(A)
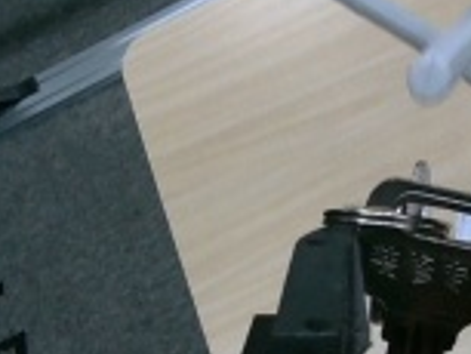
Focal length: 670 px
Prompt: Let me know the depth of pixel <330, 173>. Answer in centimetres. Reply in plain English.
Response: By my estimate, pixel <330, 173> is 34 cm from the camera.

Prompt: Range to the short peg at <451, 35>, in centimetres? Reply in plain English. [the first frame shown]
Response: The z-distance from the camera to the short peg at <451, 35> is 11 cm.

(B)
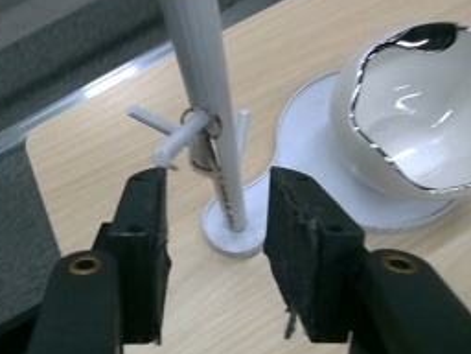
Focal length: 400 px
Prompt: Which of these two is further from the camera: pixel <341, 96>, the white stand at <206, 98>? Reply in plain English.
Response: Between pixel <341, 96> and the white stand at <206, 98>, the object deeper in the scene is pixel <341, 96>.

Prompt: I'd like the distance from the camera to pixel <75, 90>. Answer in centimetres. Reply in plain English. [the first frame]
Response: In camera coordinates, pixel <75, 90> has a depth of 130 cm.

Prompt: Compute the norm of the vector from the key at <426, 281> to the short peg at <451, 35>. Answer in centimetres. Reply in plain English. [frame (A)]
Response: A string stretched from the key at <426, 281> to the short peg at <451, 35> would measure 4 cm.

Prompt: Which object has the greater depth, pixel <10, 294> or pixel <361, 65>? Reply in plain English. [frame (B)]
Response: Between pixel <361, 65> and pixel <10, 294>, the one that lies farther from the camera is pixel <10, 294>.

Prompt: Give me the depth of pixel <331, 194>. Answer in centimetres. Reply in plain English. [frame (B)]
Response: The estimated depth of pixel <331, 194> from the camera is 36 cm.

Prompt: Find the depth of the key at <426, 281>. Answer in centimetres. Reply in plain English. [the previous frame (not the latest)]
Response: The depth at the key at <426, 281> is 10 cm.

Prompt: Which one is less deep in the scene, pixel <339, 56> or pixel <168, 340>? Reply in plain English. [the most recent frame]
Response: Between pixel <339, 56> and pixel <168, 340>, the lens is nearest to pixel <168, 340>.

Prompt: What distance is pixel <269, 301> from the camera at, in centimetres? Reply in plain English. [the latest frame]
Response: The image puts pixel <269, 301> at a depth of 33 cm.

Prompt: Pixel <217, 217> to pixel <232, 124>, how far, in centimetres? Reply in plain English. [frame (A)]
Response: Measured in 3D, the distance from pixel <217, 217> to pixel <232, 124> is 5 cm.

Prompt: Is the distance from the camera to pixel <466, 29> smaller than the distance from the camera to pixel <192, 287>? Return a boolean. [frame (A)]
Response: True

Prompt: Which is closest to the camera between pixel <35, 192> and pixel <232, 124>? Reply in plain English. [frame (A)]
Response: The nearer to the camera, of pixel <35, 192> and pixel <232, 124>, is pixel <232, 124>.

